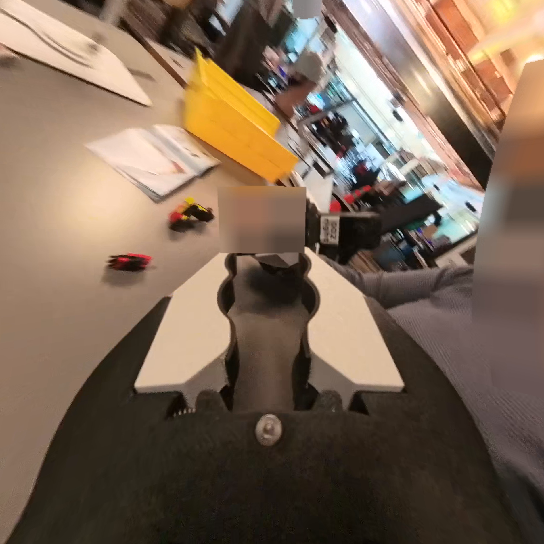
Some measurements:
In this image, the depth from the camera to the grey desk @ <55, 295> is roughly 17.9 centimetres.
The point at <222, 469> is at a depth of 4.4 centimetres.
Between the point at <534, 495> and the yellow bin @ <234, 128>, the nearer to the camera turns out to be the point at <534, 495>.
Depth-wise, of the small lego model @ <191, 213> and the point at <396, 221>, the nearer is the small lego model @ <191, 213>.
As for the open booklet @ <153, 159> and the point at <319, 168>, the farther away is the point at <319, 168>.
